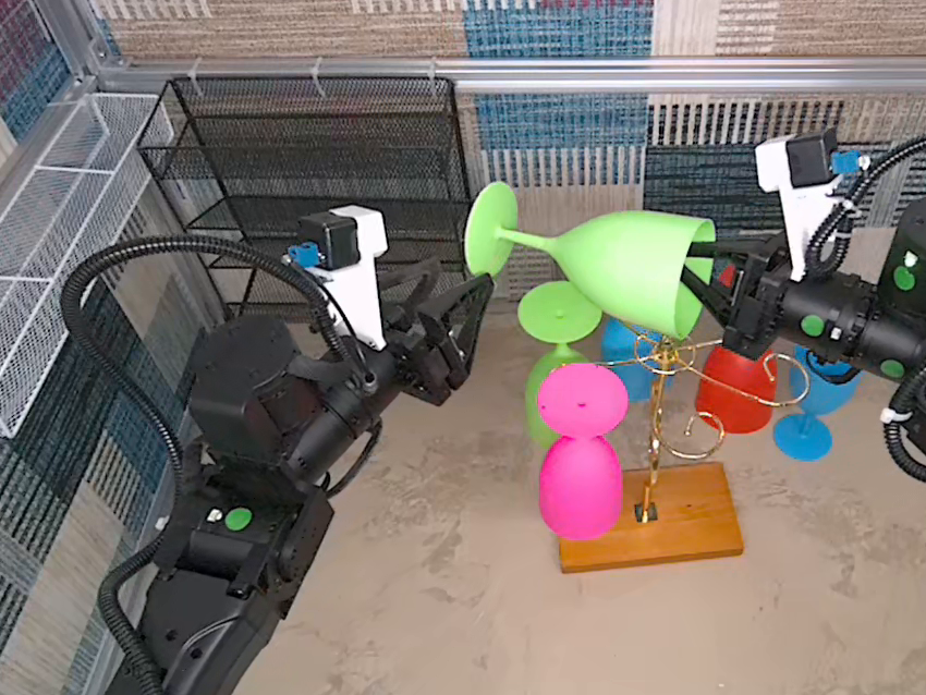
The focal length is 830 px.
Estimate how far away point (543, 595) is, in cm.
94.3
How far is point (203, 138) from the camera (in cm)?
99.5
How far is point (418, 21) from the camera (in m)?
0.93
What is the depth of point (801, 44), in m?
0.96
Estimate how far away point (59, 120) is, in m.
0.88
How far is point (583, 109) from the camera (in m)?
1.03
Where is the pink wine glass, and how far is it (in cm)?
(583, 402), 68.5 cm
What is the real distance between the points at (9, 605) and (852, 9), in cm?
108.3
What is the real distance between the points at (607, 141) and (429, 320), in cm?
58.3
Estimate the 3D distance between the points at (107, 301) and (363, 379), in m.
0.61
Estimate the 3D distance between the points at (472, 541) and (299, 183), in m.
0.53
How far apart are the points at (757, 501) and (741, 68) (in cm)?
52.1
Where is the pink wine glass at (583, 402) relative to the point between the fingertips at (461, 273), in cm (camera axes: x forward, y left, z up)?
4.3, -9.5, -10.1
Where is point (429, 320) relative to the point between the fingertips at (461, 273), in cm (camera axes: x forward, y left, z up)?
-8.0, 0.9, -4.3
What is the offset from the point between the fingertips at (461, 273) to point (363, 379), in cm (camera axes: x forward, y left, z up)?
-8.0, 5.5, -8.3
